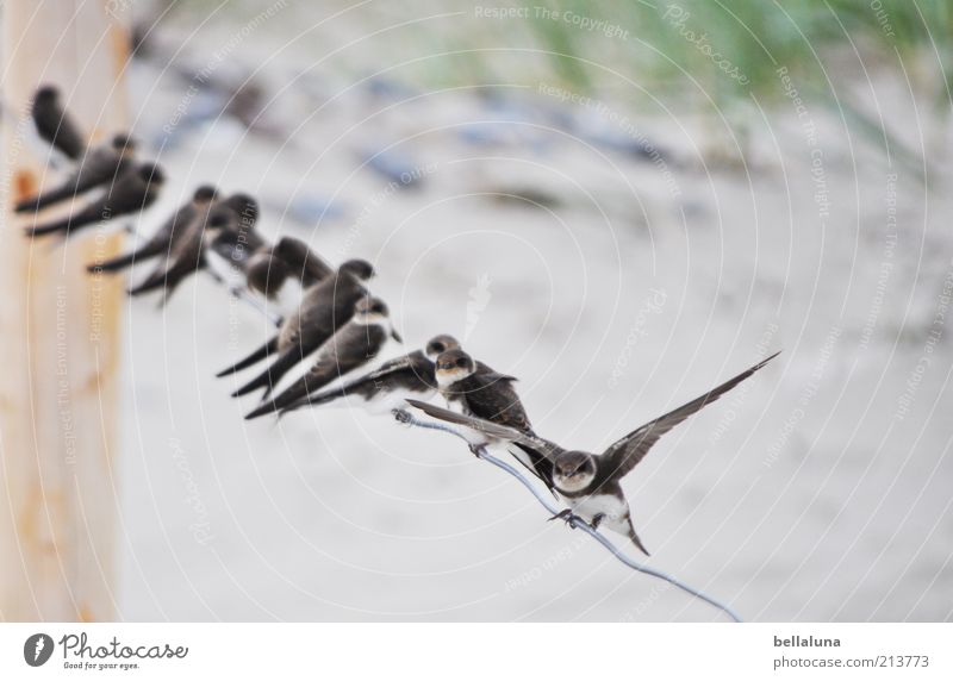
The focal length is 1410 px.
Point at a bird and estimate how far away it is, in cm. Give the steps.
Position in the image: (587, 467)
Opposite edges: (409, 403), (777, 353)
Apparent size = √((777 − 409)² + (403 − 353)²) = 371 px
True size ≈ 25.0 cm
Distance = focal length × true size / apparent size = 1410 × 25.0 / 371 = 95.0 cm
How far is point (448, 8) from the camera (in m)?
0.940
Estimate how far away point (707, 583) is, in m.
0.960
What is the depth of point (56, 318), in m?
0.927
